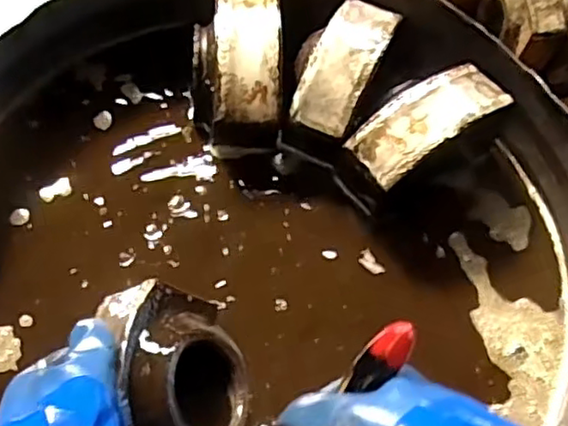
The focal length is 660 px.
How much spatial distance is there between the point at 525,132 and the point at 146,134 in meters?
0.371

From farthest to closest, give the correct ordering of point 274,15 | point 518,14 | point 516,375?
1. point 518,14
2. point 274,15
3. point 516,375

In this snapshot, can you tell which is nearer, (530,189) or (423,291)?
(423,291)

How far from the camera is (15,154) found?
2.009 ft

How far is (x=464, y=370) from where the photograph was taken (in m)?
0.565

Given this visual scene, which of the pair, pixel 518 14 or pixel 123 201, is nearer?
pixel 123 201

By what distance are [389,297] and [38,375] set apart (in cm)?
30.0

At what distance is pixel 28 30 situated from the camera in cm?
59.0

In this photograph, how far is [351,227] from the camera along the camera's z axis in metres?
0.610

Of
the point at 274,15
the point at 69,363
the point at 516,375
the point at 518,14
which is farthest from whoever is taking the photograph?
the point at 518,14

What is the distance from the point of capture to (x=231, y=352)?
531 millimetres

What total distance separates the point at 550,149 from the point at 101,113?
43.3 cm

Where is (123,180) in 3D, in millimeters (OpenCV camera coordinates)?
(-151, -31, 614)

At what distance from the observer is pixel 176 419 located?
0.473 m

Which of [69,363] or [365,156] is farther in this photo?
[365,156]

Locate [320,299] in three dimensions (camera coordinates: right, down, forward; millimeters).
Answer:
(32, 76, 575)

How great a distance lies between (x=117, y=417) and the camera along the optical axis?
38.8 centimetres

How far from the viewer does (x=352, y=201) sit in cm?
62.2

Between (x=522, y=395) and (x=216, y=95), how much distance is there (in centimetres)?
37.3

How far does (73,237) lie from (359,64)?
0.303 meters

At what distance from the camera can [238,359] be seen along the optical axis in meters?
0.532

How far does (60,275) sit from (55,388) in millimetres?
181

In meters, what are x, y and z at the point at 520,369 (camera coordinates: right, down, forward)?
(0.202, 0.134, 0.567)
